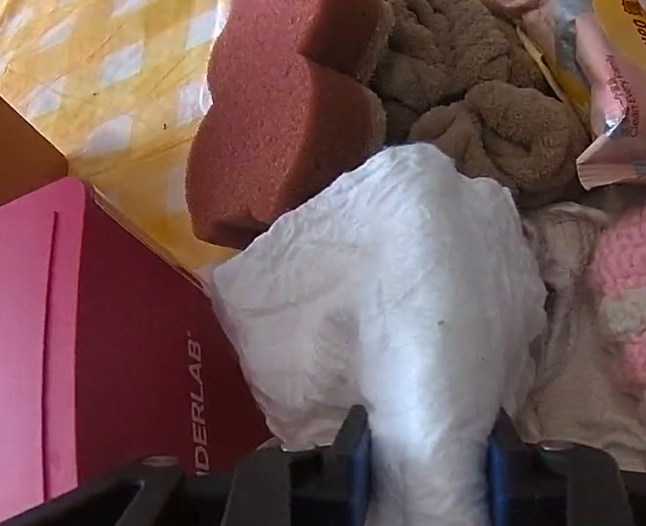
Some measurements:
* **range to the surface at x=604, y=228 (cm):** 19.1
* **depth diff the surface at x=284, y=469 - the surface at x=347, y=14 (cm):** -9.6
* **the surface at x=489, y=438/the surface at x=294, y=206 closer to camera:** surface at x=489, y=438
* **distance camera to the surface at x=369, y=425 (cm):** 12.4
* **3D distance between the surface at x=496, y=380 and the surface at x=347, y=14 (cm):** 12.6
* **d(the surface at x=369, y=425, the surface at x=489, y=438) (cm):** 2.4
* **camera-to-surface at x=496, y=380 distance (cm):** 12.4
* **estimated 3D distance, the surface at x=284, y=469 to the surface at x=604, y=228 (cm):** 14.4
